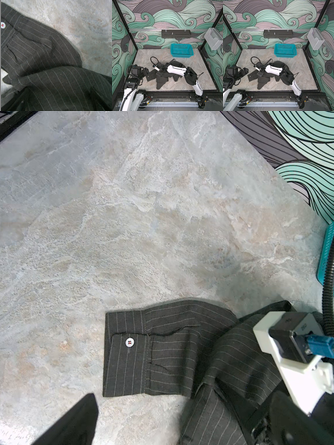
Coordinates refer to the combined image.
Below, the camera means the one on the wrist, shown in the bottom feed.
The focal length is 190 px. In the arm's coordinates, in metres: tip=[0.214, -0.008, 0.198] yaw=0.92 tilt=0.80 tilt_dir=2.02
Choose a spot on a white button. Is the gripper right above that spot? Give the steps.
White button: pixel (130, 341)
Where the gripper would land: (122, 361)
Gap right in the picture: about 0.008 m
Gap up in the picture: about 0.024 m
Picture right, in the arm's axes = (cos(yaw), sin(yaw)) = (cos(0.92), sin(0.92)) = (0.606, 0.796)
Picture up, in the arm's axes = (-sin(yaw), cos(yaw)) = (-0.796, 0.606)
Move = gap right * picture right + gap up * picture up = 0.008 * (0.606, 0.796) + 0.024 * (-0.796, 0.606) = (-0.014, 0.021) m
New position = tip + move = (0.214, -0.008) + (-0.014, 0.021) = (0.200, 0.013) m
Distance to move = sqrt((-0.014)^2 + 0.021^2) = 0.025 m
Lined up (within 0.02 m)? 0.025 >= 0.02, so no
